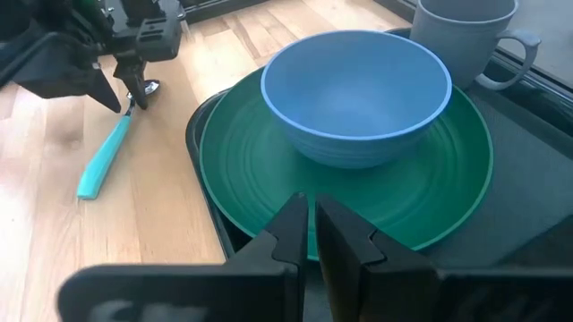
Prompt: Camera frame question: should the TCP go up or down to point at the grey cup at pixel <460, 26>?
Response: up

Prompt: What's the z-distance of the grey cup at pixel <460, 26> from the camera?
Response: 25.7 centimetres

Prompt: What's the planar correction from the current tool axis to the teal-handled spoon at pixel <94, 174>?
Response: left by 20.7 centimetres, down by 6.1 centimetres

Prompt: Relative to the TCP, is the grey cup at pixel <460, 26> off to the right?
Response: yes

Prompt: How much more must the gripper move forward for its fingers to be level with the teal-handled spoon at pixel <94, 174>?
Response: 17.5 centimetres

